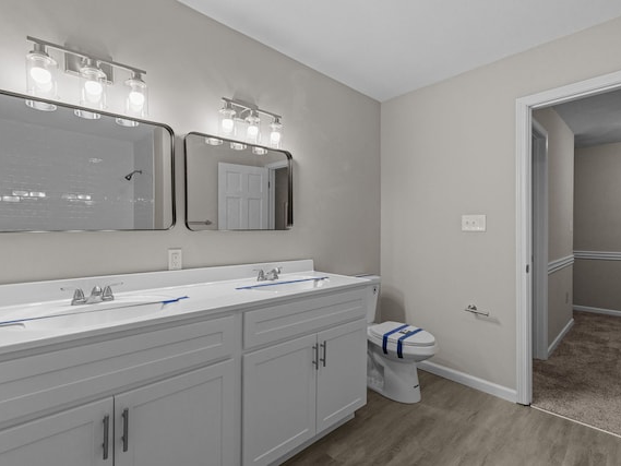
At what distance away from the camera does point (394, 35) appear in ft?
6.76

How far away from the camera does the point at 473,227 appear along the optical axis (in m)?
2.47

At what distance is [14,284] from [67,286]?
0.55 ft

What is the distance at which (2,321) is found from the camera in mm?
1136

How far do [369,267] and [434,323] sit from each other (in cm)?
70

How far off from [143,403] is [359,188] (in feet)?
7.23

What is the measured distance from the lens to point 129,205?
1.60 metres

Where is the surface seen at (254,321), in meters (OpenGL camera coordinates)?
(-0.24, -0.39, -1.45)

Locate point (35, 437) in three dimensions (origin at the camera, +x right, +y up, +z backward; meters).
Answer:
(-0.79, -0.59, -0.96)

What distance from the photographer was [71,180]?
145 centimetres

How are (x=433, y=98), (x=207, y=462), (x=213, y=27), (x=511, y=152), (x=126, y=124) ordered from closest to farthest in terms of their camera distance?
(x=207, y=462), (x=126, y=124), (x=213, y=27), (x=511, y=152), (x=433, y=98)

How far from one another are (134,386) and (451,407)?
196 centimetres

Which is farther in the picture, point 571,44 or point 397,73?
point 397,73

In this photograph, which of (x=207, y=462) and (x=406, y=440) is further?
(x=406, y=440)

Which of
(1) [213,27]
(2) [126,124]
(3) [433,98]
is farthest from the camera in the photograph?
(3) [433,98]

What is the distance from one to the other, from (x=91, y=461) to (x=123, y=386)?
229mm

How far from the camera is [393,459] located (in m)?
1.69

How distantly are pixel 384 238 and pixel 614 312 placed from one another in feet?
12.1

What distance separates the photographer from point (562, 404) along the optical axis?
2177 mm

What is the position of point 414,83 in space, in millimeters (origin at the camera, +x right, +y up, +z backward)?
(848, 1221, -2697)

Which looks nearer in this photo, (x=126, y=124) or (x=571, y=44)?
(x=126, y=124)

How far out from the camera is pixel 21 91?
136cm

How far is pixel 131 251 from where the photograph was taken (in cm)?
162
